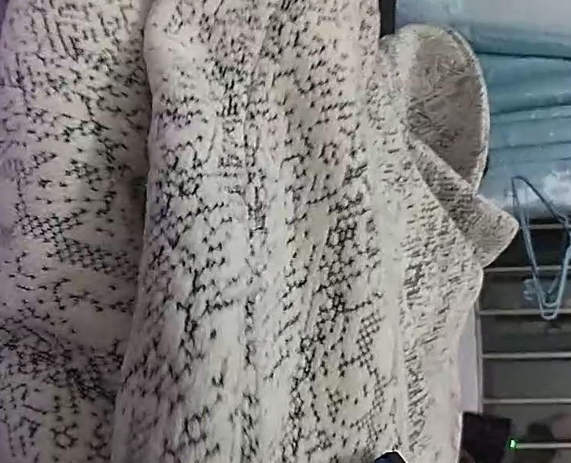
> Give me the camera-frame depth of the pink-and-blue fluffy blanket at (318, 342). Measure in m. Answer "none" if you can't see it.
none
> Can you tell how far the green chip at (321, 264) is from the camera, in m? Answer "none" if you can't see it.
none
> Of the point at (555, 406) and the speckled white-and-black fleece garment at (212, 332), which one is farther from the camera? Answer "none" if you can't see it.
point at (555, 406)
